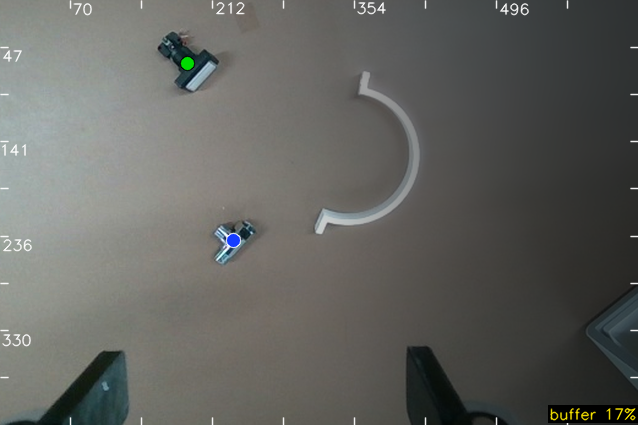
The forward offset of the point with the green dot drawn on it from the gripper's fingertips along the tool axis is 37.9 centimetres.
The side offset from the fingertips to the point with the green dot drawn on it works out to 11.4 centimetres to the left.
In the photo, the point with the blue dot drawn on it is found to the left of the gripper.
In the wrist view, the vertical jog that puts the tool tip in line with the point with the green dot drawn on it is 16.0 centimetres up.
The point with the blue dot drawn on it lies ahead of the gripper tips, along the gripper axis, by 39.5 centimetres.
